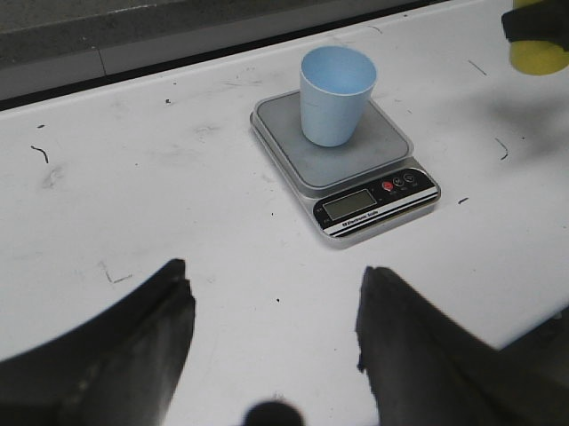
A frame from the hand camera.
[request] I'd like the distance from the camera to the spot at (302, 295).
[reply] 15.9 in
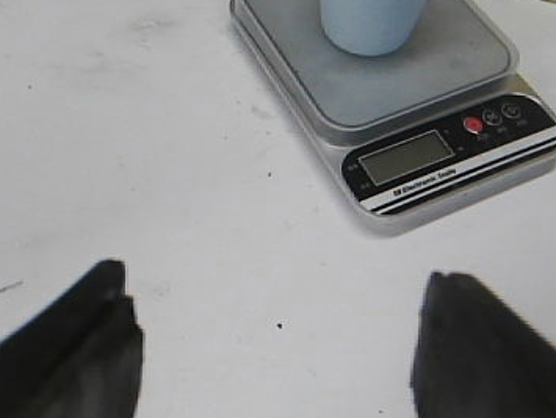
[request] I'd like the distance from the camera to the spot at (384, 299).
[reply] 16.4 in
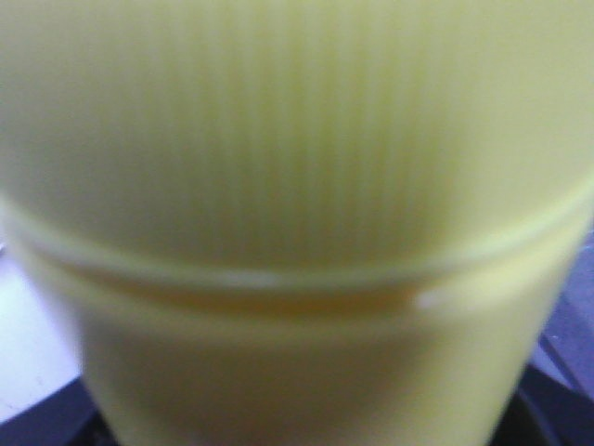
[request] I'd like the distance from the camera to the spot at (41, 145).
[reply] 3.9 in
